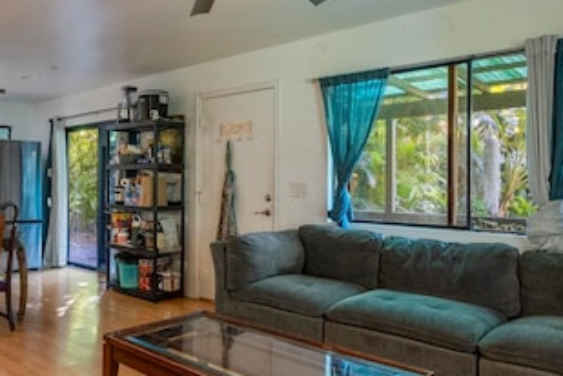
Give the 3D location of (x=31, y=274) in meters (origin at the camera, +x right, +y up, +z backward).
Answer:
(-3.16, -1.11, -6.10)

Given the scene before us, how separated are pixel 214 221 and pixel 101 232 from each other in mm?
2172

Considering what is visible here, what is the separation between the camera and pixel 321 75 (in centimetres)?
446

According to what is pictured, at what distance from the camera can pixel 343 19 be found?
159 inches

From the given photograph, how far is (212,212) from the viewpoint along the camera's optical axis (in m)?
5.20

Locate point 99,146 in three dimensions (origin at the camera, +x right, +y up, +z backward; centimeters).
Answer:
(-239, 54, -649)

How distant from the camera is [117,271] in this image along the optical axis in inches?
214

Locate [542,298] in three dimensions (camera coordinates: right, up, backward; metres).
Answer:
(1.41, -0.62, -3.36)

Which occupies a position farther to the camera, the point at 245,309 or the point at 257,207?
the point at 257,207

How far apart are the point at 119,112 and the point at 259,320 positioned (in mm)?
2939

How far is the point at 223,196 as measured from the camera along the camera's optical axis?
5068mm

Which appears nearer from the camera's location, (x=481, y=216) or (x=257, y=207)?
(x=481, y=216)

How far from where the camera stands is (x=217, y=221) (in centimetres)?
514

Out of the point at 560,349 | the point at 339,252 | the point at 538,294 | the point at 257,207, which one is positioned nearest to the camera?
the point at 560,349

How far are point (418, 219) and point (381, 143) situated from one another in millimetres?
647

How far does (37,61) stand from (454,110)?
3634mm

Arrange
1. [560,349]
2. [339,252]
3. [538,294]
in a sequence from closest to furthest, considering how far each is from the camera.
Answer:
[560,349], [538,294], [339,252]

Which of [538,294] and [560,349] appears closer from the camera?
[560,349]

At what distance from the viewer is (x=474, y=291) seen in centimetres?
349

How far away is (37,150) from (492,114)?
530 cm

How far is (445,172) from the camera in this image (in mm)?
4046

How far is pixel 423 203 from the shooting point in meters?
4.15

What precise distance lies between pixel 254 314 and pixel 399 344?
3.29 feet
